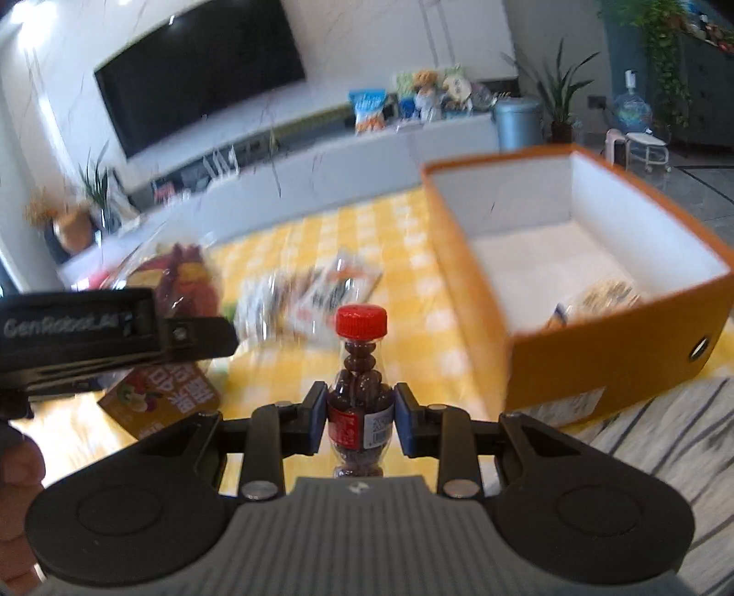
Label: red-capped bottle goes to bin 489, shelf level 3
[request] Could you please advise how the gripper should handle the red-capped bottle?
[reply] Please grip it gently but firmly around its body and keep it upright.
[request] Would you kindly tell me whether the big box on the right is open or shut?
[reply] It is open at the top
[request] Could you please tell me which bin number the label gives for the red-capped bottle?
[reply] Bin 489
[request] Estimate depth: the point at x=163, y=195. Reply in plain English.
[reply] The depth is 1.89 m.
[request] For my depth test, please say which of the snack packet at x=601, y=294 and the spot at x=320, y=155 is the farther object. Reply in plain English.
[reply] The spot at x=320, y=155.
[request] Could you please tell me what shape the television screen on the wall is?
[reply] Rectangular
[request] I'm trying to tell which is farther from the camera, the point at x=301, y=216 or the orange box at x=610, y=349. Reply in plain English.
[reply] That's the point at x=301, y=216.
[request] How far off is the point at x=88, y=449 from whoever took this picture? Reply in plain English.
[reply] Estimated at 0.30 m.
